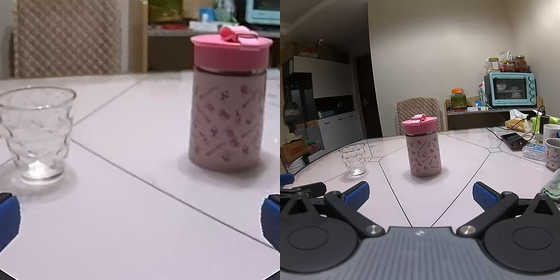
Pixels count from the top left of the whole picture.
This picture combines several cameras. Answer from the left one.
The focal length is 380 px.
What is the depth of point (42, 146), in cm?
35.7
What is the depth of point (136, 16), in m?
1.525
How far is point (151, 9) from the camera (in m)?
1.470
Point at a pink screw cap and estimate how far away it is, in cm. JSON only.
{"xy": [230, 50], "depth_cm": 36.8}
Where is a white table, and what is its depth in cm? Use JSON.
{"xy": [138, 216], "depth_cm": 32.9}
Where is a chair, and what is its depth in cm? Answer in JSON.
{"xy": [64, 34], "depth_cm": 142.0}
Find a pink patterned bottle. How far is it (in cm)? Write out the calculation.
Location: (226, 121)
Edge pixels: (227, 172), (231, 27)
Size in the image = sqrt((231 - 227)^2 + (172 - 27)^2) = 145 px
True size: about 15.7 cm
Depth = focal length * true size / size in the image = 380 * 15.7 / 145 = 41.1 cm
